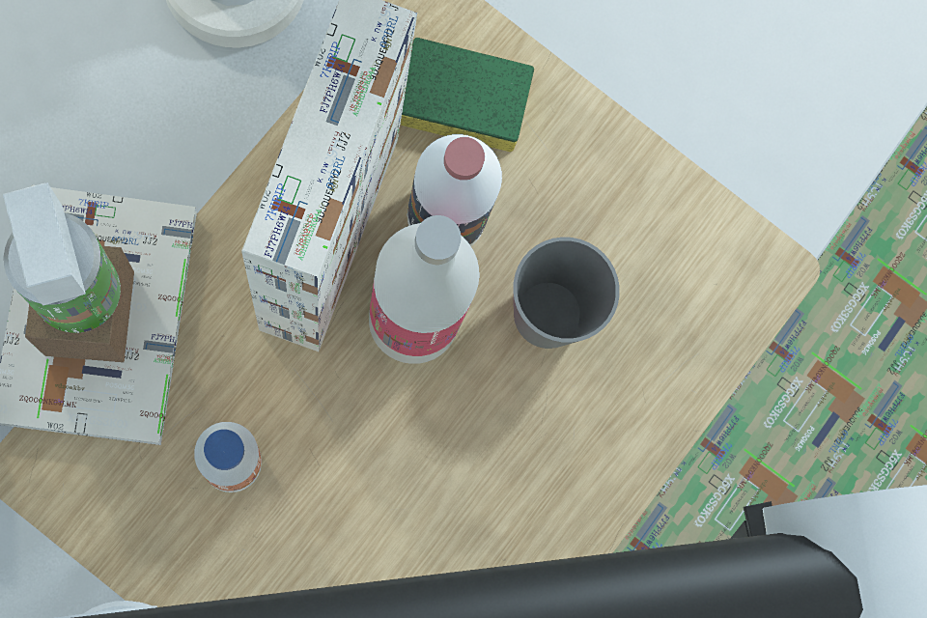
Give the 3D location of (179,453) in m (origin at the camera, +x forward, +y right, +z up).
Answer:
(1.338, -0.233, -0.118)

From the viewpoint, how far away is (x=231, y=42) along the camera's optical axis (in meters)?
1.39

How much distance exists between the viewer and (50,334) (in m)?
1.24

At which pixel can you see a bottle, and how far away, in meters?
(422,290), 1.151 meters

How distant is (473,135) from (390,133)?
12.5 centimetres

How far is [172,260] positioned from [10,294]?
0.451ft

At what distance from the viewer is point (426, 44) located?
1.38 m

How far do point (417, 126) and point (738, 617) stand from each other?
781mm

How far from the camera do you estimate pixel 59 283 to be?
1.07 meters

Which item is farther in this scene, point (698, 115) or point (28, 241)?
point (698, 115)

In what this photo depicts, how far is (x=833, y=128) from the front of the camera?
1439 mm

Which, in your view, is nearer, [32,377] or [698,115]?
[32,377]

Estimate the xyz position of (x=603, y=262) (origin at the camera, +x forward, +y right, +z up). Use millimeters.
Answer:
(1292, 111, 37)

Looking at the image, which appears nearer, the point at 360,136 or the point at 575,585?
the point at 575,585

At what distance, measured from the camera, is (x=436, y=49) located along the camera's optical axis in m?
1.38

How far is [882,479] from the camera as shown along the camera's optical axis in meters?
2.21

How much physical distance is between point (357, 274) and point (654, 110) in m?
0.30

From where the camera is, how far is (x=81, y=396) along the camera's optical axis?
1322mm
